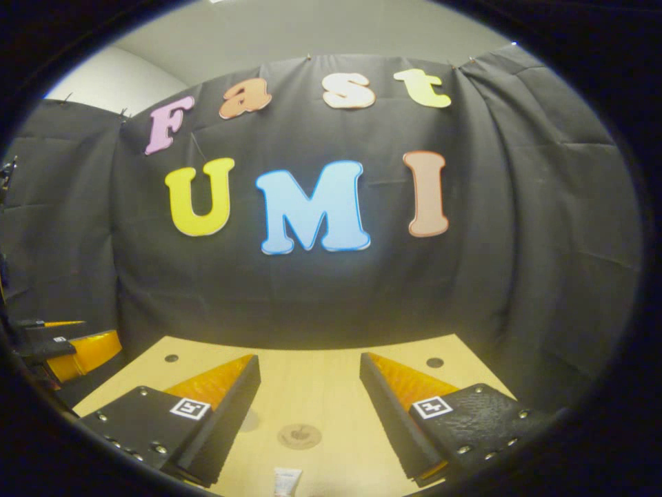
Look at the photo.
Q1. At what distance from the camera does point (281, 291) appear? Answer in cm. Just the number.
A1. 72.6

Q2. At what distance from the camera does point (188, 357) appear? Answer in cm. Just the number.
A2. 55.9

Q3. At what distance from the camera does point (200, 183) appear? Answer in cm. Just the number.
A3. 72.3

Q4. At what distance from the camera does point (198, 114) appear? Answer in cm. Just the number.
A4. 69.2

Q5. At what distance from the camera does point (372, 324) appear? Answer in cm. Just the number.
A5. 72.5

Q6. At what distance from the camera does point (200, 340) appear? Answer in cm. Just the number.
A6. 77.1

